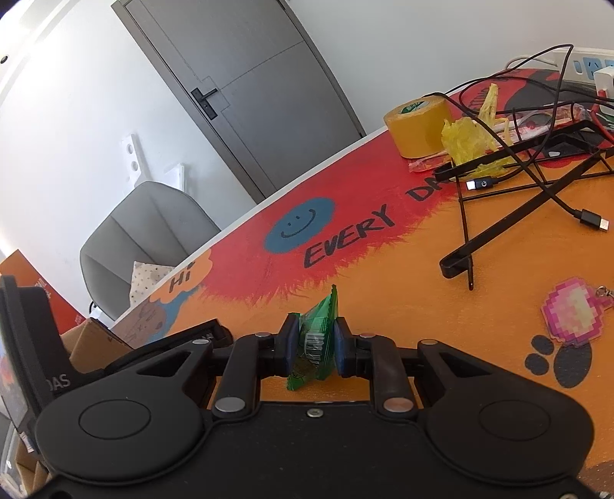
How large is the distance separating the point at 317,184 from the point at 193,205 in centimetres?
58.9

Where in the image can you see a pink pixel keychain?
(572, 313)

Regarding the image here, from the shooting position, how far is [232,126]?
5.283 feet

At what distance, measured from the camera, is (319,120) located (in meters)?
1.723

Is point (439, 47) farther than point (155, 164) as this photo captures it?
No

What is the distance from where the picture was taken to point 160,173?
161.7 cm

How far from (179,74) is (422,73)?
54.92 inches

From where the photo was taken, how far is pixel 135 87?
1293 mm

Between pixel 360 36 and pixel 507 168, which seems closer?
pixel 507 168

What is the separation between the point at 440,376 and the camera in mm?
66

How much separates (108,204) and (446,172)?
2087 mm

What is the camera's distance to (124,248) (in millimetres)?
799

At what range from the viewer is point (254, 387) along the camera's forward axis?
0.210 feet

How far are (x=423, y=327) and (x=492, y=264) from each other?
63 mm

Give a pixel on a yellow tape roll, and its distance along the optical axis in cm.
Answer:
[416,127], 27.3 cm

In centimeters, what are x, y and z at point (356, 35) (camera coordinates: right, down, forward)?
(17.6, -94.1, 96.5)

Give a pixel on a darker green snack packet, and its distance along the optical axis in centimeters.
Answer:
(321, 326), 12.4 centimeters

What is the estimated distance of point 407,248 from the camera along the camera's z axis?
21.5cm

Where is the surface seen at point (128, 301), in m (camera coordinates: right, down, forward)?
(-0.586, 0.153, 0.752)

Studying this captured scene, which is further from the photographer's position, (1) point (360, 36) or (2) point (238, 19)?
(2) point (238, 19)
